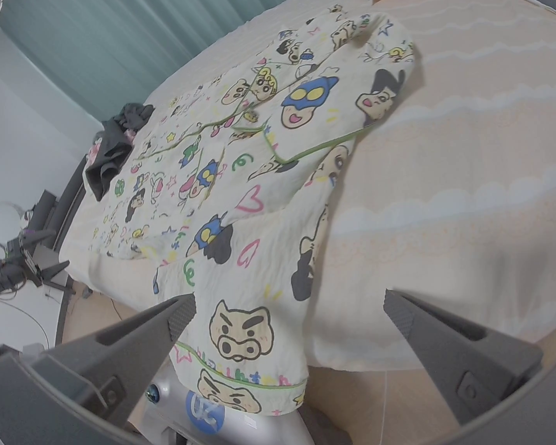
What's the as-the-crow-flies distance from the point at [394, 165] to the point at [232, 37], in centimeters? around 108.2 centimeters
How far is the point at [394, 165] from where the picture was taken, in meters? around 0.117 meters
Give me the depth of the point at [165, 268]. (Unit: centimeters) around 18.7 centimeters
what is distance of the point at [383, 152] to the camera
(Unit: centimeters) around 12.4 centimeters
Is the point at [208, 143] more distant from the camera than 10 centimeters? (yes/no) yes
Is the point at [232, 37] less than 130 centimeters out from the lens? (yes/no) yes
